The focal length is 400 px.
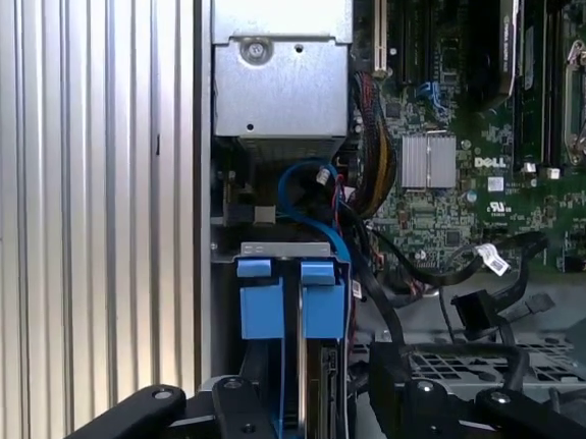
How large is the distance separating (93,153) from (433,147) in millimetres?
293

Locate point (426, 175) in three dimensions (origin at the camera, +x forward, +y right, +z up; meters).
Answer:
(0.329, 0.108, 0.035)

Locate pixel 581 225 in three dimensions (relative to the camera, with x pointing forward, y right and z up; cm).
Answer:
(33.8, 24.2, -0.5)

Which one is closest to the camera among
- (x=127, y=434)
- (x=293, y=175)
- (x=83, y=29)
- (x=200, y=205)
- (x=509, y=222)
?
(x=127, y=434)

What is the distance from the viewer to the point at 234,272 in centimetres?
20.6

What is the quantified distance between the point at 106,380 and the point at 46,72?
282 mm

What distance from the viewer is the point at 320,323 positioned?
7.84 inches

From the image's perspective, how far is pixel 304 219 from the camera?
10.26 inches

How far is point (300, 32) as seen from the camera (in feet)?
0.622

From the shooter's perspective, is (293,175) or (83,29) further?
(83,29)

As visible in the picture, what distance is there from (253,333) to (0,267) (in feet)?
0.960

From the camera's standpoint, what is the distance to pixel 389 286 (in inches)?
13.29

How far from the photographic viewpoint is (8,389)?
353mm

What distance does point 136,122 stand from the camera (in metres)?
0.359

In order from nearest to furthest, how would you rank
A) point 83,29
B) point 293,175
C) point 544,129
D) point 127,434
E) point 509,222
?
point 127,434 → point 293,175 → point 544,129 → point 509,222 → point 83,29

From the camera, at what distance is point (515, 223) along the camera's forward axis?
0.337 meters

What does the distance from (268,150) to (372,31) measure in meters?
0.176

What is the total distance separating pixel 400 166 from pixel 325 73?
0.160 m

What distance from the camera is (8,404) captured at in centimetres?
35.3

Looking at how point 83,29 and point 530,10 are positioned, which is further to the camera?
point 83,29

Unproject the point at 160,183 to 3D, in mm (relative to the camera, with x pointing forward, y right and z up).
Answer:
(359, -119, 32)

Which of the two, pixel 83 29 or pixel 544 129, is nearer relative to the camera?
pixel 544 129

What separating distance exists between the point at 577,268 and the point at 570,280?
17 millimetres
